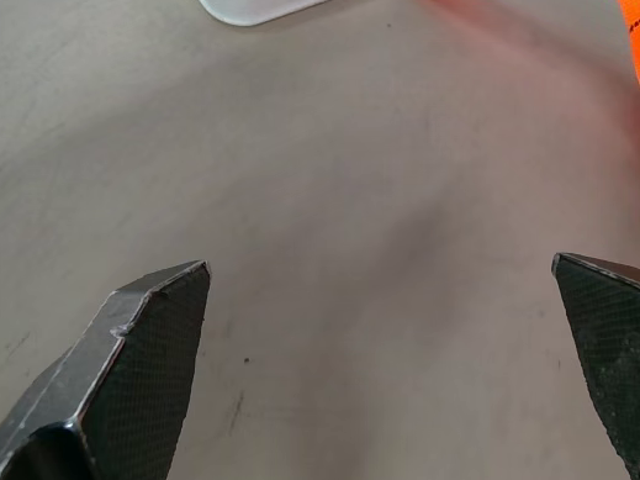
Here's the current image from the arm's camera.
camera distance: point (186, 56) less than point (146, 330)? True or false? False.
I want to know how far point (94, 72) is from the camera. Round it. 17 cm.
Please report the distance between the lens and point (326, 107). Round it. 17 cm.
How far off is point (142, 14) from point (146, 330)? Round it. 15 cm.
What depth would a depth sensor at the camera report for point (472, 99)? Round it. 19 cm.
What distance separates point (154, 25) from the camera? Round it. 18 cm.
What depth does the camera see point (142, 14) at? Round it. 18 cm.
